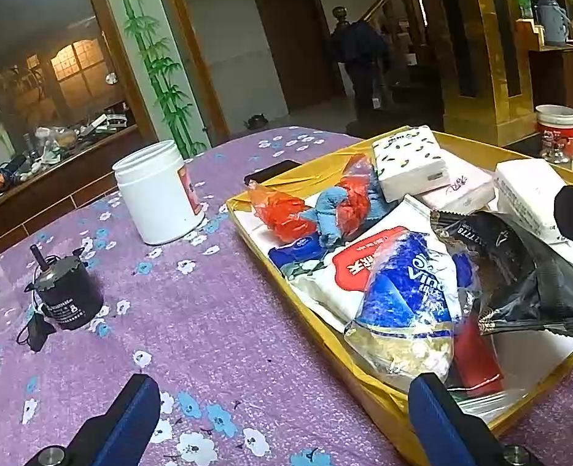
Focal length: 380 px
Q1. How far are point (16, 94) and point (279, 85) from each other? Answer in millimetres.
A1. 4008 mm

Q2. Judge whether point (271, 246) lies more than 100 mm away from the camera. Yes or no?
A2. yes

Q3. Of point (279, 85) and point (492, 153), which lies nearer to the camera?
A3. point (492, 153)

